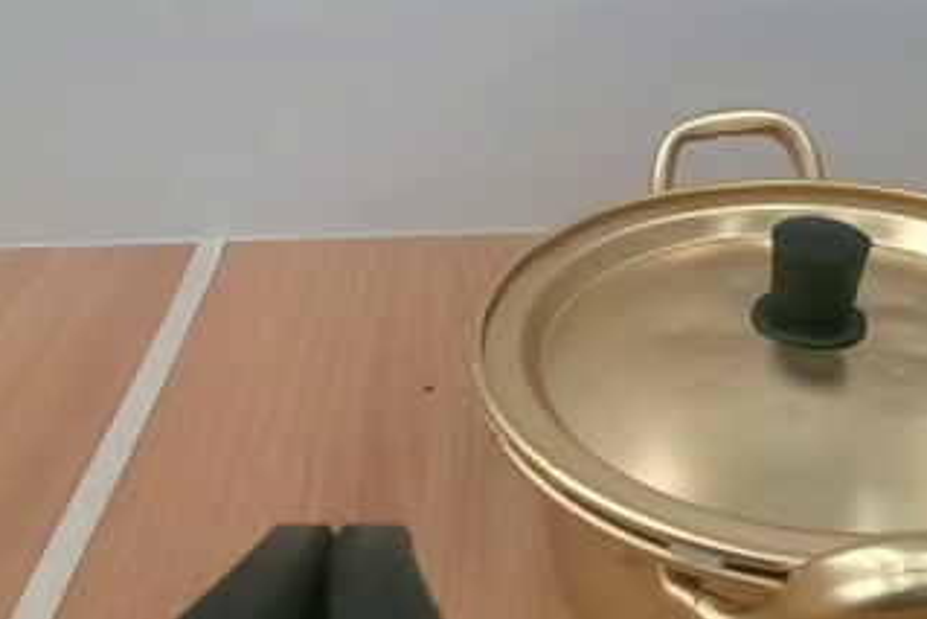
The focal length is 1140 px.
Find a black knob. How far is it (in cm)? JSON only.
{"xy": [815, 280], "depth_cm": 26.4}
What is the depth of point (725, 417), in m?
0.255
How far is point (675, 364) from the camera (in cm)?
27.3
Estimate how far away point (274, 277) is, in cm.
47.6
